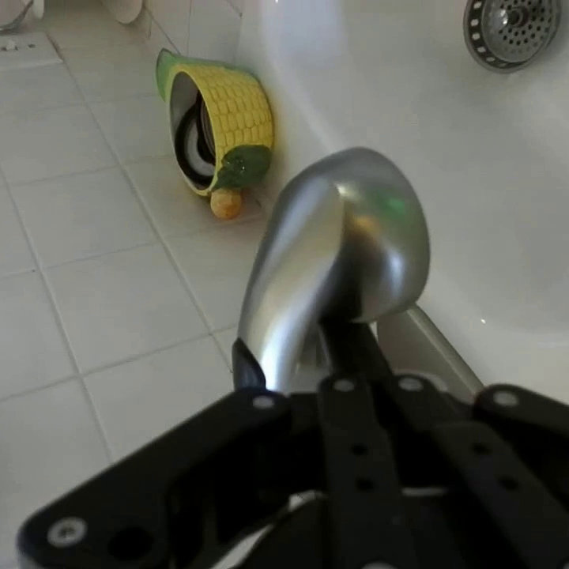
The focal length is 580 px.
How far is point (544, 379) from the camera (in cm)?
36.0
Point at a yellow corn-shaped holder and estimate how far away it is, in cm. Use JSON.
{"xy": [240, 118], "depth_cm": 50.6}
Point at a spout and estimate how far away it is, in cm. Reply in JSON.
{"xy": [374, 213], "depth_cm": 14.4}
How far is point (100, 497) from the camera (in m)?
0.092
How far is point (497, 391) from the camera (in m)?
0.122
